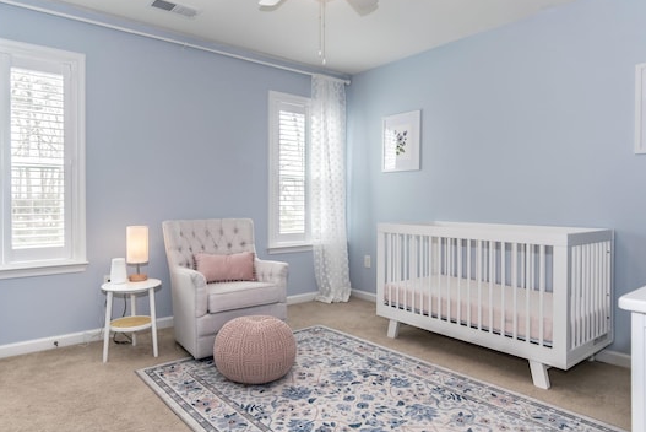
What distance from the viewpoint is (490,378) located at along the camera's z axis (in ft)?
8.79

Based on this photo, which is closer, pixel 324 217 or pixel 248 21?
pixel 248 21

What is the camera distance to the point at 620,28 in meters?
2.89

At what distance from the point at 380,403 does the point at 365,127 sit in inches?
122

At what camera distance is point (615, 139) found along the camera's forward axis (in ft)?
9.64

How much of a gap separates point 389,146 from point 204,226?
6.78 ft

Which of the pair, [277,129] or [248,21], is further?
[277,129]

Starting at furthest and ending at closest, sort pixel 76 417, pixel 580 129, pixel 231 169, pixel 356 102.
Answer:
pixel 356 102 → pixel 231 169 → pixel 580 129 → pixel 76 417

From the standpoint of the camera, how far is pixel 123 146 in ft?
11.0

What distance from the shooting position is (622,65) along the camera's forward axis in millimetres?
2897

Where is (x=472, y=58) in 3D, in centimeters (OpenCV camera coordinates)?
(128, -135, 371)

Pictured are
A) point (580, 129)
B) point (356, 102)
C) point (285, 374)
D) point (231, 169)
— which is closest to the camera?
point (285, 374)

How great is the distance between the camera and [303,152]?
14.9 feet

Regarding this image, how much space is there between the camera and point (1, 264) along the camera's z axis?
2.85 metres

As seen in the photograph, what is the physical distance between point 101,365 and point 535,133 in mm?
3528

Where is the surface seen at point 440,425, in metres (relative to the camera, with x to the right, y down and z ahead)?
(0.56, 1.00, 2.11)

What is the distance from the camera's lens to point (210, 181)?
3.87 m

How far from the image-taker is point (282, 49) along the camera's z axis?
159 inches

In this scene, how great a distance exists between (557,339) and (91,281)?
3190mm

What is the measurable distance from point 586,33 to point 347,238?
2882 millimetres

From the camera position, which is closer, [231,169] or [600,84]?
[600,84]

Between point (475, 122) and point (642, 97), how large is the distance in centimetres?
117

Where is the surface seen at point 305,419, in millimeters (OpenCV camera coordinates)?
(-88, 997, 2129)
